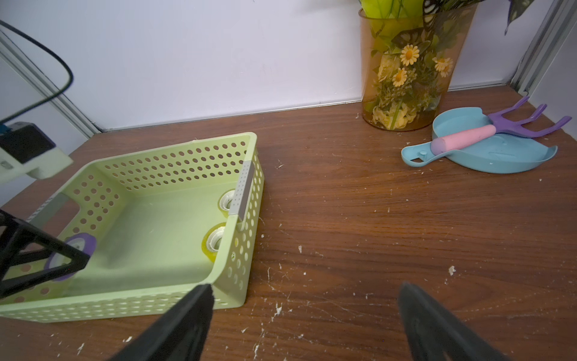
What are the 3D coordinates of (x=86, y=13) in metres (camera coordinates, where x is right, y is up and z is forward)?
(-0.466, 0.345, 0.444)

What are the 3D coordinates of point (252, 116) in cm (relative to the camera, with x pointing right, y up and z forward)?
(-12.4, 16.6, 54.8)

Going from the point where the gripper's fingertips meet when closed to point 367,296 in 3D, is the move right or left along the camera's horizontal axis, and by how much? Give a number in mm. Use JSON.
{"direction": "right", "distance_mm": 68}

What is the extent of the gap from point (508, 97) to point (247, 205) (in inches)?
20.70

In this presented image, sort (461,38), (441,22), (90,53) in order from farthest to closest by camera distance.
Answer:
1. (90,53)
2. (461,38)
3. (441,22)

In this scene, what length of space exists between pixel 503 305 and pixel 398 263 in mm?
91

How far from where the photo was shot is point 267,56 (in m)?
0.46

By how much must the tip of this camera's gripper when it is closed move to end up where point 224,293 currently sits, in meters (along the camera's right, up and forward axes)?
(-0.074, -0.046, 0.093)

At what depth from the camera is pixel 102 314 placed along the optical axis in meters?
0.23

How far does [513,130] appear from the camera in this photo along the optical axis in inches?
12.23

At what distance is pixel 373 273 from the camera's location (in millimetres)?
226

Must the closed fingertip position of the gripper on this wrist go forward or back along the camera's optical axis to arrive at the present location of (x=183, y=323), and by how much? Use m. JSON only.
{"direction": "back", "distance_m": 0.022}

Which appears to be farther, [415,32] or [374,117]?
[374,117]

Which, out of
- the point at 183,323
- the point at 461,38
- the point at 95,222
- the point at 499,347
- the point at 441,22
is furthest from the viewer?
the point at 95,222

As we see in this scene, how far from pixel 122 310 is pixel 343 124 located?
0.43m

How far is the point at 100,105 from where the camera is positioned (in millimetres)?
601

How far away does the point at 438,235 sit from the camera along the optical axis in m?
0.24

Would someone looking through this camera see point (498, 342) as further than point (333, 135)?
No

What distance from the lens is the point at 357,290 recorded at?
0.22 metres

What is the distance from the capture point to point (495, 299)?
0.625 feet

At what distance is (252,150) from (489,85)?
53.0cm

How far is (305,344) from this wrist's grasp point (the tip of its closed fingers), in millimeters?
139

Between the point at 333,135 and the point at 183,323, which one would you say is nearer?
the point at 183,323

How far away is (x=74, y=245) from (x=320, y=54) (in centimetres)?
50.9

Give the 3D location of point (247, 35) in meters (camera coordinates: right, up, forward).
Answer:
(-0.110, 0.293, 0.434)

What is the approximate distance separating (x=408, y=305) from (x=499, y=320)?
0.17 metres

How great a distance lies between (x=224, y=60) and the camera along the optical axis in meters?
0.47
